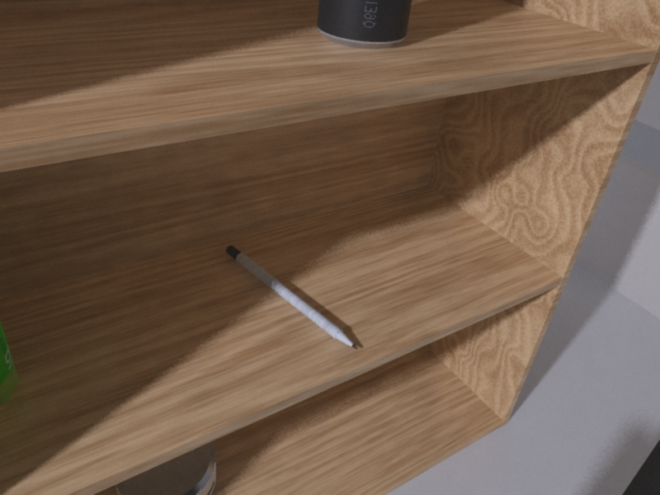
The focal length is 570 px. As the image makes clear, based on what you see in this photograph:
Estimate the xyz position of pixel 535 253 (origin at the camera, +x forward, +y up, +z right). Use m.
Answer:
(0.510, -0.006, 0.185)

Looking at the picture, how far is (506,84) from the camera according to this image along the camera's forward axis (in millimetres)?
314

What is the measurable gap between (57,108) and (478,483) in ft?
1.644

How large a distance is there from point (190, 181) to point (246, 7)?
13.8 cm

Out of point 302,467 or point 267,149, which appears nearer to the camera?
point 267,149

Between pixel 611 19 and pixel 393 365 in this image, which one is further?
pixel 393 365

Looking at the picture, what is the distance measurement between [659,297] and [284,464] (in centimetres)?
56.5

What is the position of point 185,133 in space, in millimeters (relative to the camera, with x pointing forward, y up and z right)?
(222, 45, -57)

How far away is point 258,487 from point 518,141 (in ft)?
1.270

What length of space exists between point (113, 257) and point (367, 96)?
0.884ft

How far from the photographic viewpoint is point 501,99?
498 mm

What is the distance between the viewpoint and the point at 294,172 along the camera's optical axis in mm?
497

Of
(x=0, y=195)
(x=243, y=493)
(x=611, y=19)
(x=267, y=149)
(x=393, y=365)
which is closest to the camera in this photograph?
(x=0, y=195)

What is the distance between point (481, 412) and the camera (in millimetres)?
611

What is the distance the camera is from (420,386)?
633 mm

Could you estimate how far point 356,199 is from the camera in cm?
55.9

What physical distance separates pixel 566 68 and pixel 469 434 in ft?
1.276

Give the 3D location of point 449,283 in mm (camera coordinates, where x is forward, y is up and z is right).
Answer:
(471, -30, 99)

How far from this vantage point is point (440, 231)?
535 millimetres

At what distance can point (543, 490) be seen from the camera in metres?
0.550

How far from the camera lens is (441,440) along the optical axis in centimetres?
57.6

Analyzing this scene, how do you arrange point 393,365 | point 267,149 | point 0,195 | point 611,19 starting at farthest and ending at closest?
point 393,365, point 267,149, point 611,19, point 0,195
